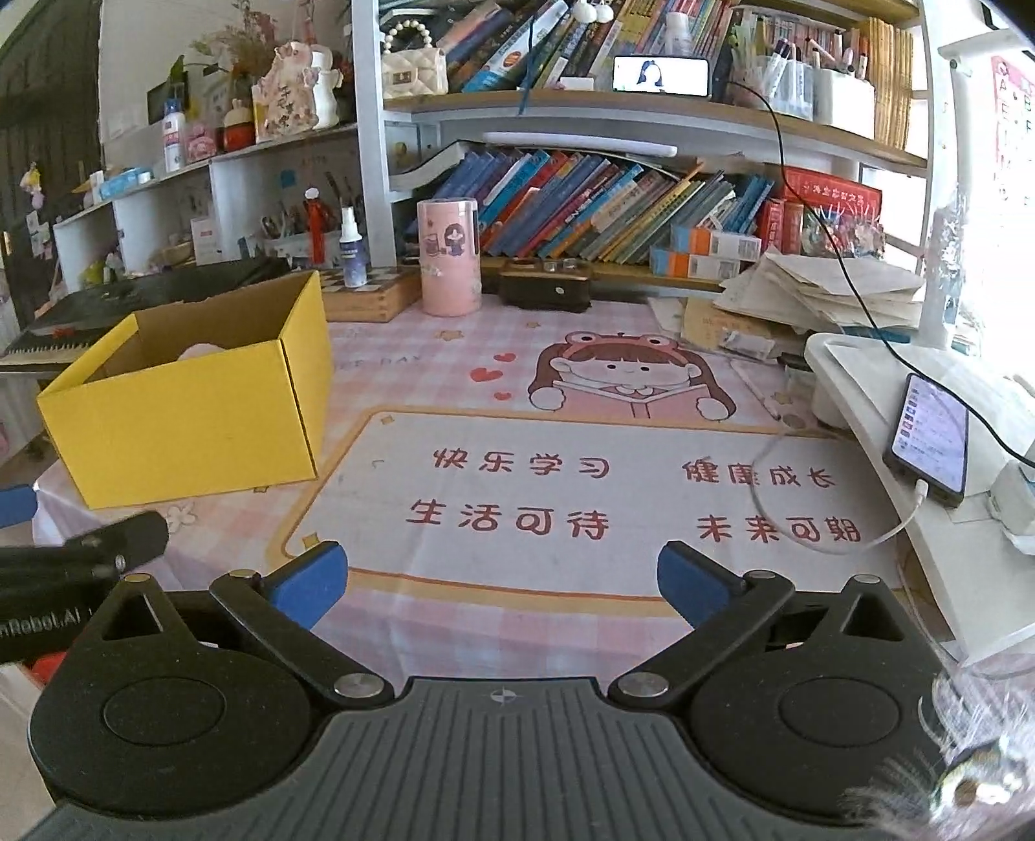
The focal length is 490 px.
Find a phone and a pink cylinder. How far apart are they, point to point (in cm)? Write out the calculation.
Phone: at (655, 74), depth ≈ 54.0 cm
Pink cylinder: at (447, 223), depth ≈ 58.5 cm
Offset across the image ≈ 38.9 cm
Depth offset = 58.5 − 54.0 = 4.5 cm
Distance = √(offset across the image² + depth offset²) = √(38.9² + 4.5²) = 39.2 cm
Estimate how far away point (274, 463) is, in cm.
33.6
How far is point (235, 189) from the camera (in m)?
0.840
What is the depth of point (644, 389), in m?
0.461
